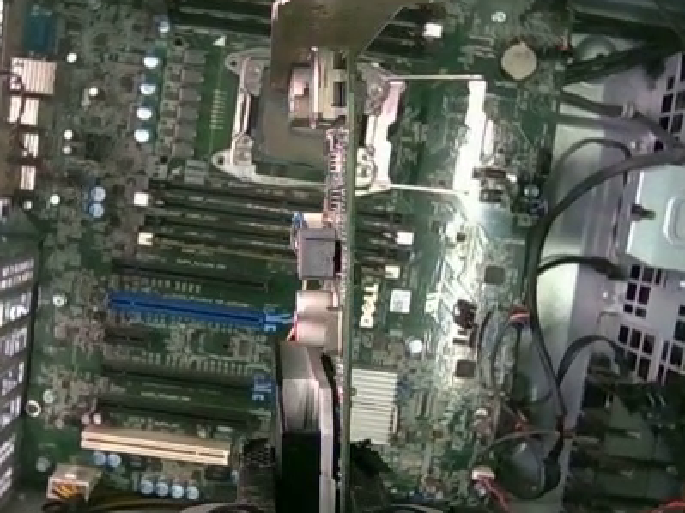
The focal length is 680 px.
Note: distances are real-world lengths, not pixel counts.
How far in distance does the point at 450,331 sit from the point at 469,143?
0.388ft

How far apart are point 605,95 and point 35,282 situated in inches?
13.99

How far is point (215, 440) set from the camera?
0.395 meters

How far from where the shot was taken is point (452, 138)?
397 mm

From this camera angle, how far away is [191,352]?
391 millimetres

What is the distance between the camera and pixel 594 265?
42.6 centimetres

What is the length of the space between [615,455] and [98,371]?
28.4 centimetres

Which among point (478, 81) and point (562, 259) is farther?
point (562, 259)

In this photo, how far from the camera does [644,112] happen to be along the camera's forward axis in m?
0.427

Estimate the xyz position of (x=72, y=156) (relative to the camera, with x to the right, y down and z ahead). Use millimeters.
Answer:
(-153, -57, 370)

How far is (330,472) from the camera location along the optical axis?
13.0 cm

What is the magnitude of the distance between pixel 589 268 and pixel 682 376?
10.0 cm

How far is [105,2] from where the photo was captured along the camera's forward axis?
0.367 metres

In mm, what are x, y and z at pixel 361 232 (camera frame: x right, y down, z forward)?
(10, -14, 395)

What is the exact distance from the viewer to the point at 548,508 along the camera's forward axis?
41.3 cm

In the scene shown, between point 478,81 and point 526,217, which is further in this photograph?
point 526,217

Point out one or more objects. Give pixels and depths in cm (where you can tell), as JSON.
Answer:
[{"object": "processor socket", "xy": [278, 114]}, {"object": "green motherboard", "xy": [452, 237], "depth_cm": 40.3}]

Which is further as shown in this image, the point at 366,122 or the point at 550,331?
the point at 550,331
